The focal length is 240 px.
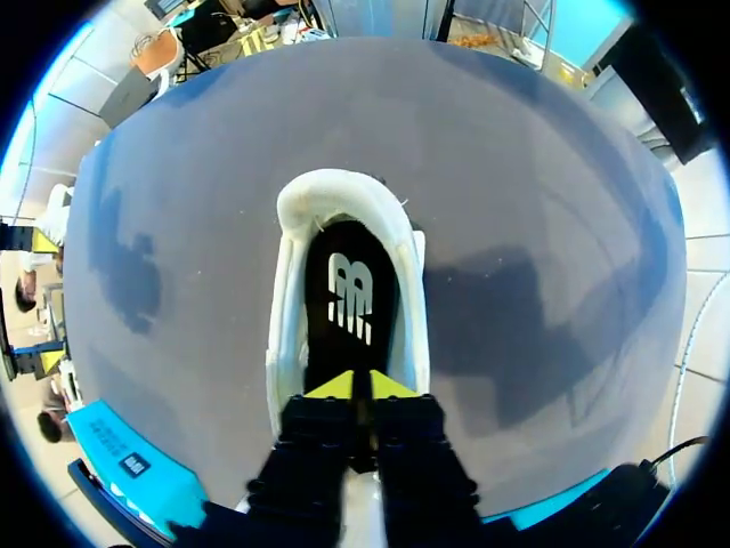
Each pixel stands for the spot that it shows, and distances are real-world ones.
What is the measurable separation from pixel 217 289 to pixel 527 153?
340 mm

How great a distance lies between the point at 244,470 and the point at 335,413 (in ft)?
0.922

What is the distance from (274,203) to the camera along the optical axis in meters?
0.200

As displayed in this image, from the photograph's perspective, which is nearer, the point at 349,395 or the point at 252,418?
the point at 349,395

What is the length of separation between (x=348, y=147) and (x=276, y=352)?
0.176 metres

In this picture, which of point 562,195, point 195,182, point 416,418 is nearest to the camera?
point 416,418

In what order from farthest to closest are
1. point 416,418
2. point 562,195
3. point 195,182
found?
point 195,182 → point 562,195 → point 416,418

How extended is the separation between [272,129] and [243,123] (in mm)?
44

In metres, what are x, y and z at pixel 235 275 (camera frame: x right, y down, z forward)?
(-0.119, -0.003, 0.204)

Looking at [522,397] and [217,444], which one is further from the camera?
[217,444]

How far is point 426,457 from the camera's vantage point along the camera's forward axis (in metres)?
0.057

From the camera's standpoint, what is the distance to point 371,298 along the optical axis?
0.124 metres

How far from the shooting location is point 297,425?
6.9 cm

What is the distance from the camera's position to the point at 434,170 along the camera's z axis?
187mm

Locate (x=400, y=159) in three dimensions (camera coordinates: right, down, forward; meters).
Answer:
(0.033, -0.104, 0.190)

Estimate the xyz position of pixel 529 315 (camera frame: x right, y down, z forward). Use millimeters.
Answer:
(153, 33, 182)

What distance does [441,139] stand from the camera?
0.186 metres

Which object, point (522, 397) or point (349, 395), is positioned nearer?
point (349, 395)

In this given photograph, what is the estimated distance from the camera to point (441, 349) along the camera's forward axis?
0.190 metres

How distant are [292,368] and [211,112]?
0.314 m

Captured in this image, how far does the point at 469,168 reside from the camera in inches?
7.27

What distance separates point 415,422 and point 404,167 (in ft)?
0.617

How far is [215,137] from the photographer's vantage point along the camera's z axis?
205 millimetres
